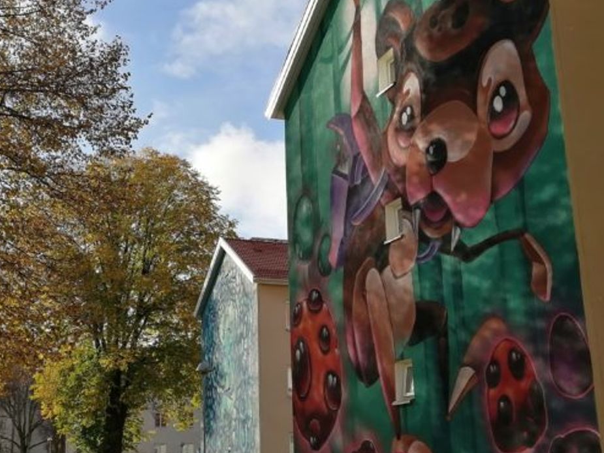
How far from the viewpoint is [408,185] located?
18482 mm

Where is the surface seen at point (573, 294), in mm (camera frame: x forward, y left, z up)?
(13878, -3828, -950)

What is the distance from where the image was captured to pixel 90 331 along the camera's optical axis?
97.8 feet

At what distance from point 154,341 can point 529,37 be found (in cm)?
3056

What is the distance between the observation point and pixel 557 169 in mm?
14344

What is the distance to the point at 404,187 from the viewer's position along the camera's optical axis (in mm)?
18635

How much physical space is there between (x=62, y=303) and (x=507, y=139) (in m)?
9.03

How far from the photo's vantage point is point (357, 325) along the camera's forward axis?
2044 centimetres

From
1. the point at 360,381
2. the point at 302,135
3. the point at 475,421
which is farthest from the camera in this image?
the point at 302,135

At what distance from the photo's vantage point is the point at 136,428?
4628 centimetres

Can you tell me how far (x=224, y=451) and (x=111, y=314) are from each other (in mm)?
8032

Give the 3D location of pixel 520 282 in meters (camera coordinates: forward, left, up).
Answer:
(15.03, -3.35, -0.86)

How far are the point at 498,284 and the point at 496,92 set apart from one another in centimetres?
320

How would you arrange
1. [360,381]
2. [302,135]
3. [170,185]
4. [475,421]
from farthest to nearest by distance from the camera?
[170,185] > [302,135] > [360,381] > [475,421]

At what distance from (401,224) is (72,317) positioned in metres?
6.93

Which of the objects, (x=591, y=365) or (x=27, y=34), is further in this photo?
(x=27, y=34)

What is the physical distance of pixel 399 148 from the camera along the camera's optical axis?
18874 millimetres

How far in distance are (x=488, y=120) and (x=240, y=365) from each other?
72.9 feet

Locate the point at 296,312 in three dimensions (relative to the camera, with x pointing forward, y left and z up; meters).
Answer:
(23.88, 0.17, -2.19)

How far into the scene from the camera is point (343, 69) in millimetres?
21957

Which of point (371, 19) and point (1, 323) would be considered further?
point (371, 19)

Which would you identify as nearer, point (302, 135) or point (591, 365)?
point (591, 365)

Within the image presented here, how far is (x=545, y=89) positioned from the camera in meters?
14.8
